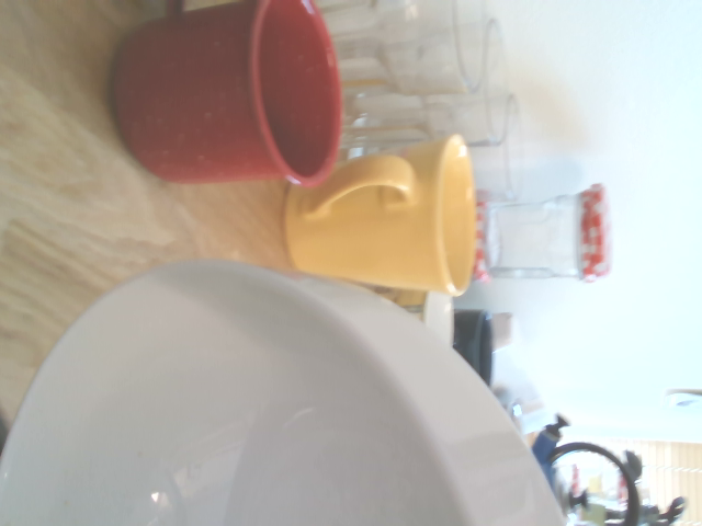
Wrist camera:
Say which is more distant from the camera: the red mug near column 229, row 92 or the yellow mug near column 385, row 220.
(a) the yellow mug
(b) the red mug
-> (a)
Need the yellow mug near column 385, row 220's length.
(a) 139 millimeters
(b) 91 millimeters
-> (a)
Not the pixel distance, the real one: how far is the red mug near column 229, row 92 from the yellow mug near column 385, row 220?
(a) 157 millimeters
(b) 244 millimeters
-> (a)
